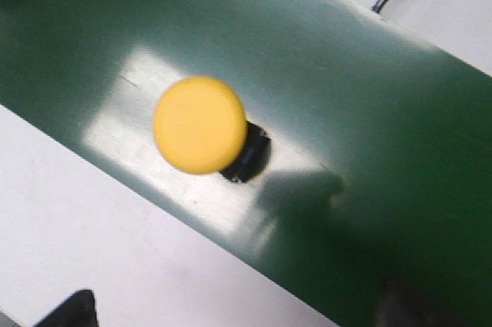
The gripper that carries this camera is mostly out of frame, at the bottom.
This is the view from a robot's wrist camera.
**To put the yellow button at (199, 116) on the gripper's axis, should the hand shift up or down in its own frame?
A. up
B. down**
A.

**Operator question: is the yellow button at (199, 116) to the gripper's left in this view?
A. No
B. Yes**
B.

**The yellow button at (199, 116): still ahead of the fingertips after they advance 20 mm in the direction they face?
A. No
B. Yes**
B.

